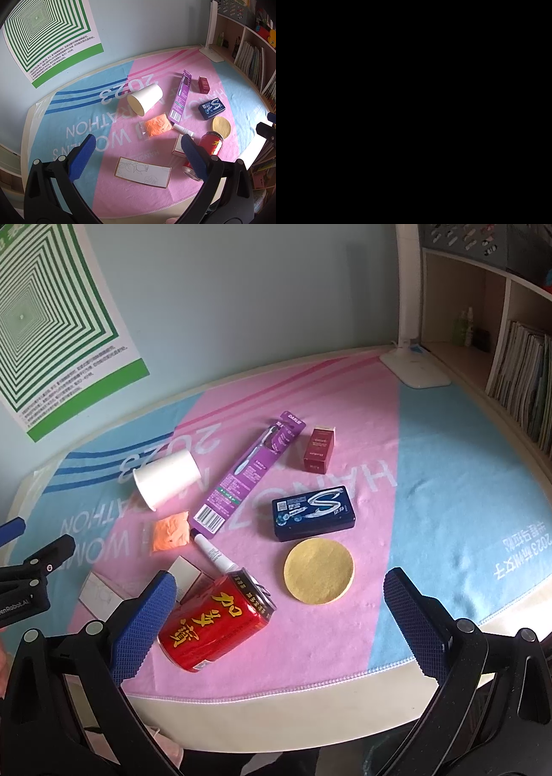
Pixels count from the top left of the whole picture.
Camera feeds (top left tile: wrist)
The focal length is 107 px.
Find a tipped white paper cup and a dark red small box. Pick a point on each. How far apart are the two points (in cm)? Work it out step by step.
Tipped white paper cup: pixel (145, 98), depth ≈ 27.4 cm
Dark red small box: pixel (204, 85), depth ≈ 31.3 cm
Difference across the image ≈ 21.8 cm
Depth difference = 31.3 - 27.4 = 3.9 cm
Distance = √(difference across the image² + depth difference²) = √(21.8² + 3.9²) = 22.1 cm
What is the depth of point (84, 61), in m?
0.45
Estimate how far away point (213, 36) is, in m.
0.39
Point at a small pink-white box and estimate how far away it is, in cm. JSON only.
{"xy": [178, 146], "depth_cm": 21.3}
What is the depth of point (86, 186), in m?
0.21
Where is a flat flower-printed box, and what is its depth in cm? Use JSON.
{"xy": [143, 172], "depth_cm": 18.5}
